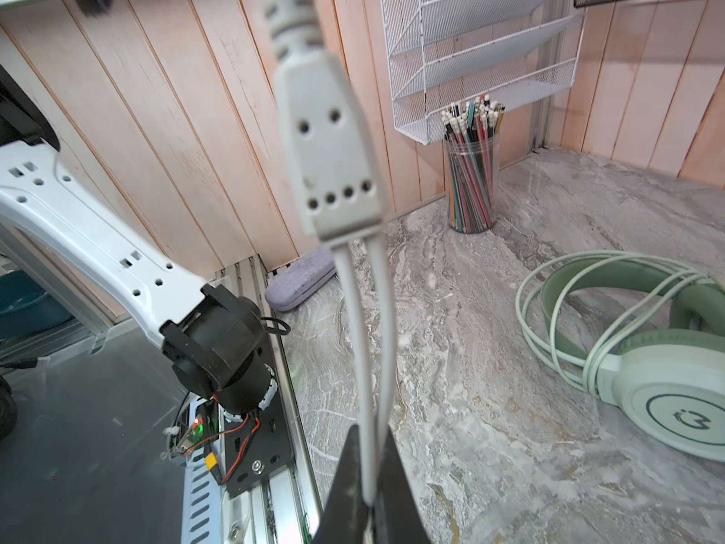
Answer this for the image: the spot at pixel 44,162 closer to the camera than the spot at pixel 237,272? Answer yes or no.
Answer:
Yes.
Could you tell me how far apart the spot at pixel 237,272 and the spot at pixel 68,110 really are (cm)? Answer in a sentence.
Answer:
The straight-line distance between the spot at pixel 237,272 and the spot at pixel 68,110 is 33.0 cm.
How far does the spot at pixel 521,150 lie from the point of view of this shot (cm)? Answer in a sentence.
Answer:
The camera is separated from the spot at pixel 521,150 by 75.3 cm.
